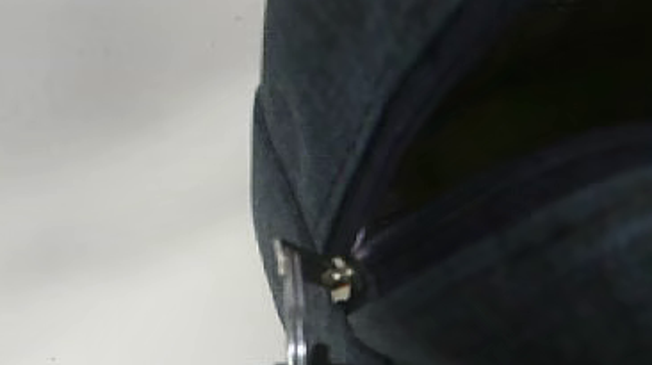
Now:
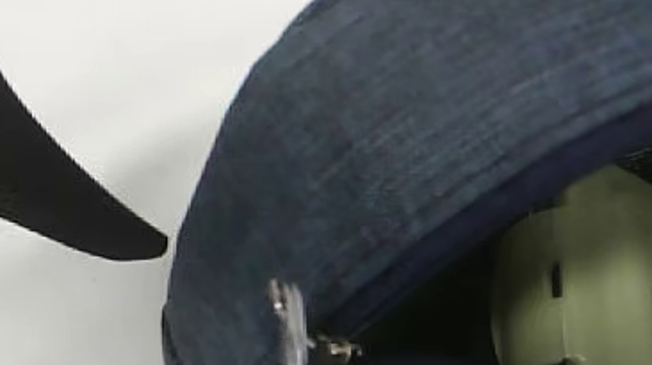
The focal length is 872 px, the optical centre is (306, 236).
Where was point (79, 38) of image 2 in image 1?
out of view
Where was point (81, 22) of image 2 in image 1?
out of view
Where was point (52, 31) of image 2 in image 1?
out of view
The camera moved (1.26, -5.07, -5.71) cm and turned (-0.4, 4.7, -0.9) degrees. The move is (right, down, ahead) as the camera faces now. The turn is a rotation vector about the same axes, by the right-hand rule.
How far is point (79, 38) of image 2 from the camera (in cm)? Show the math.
Match in image 1: out of view, so can't triangulate
Estimated depth ≈ 39.4 cm
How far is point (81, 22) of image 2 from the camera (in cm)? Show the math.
Match in image 1: out of view, so can't triangulate
Estimated depth ≈ 39.9 cm
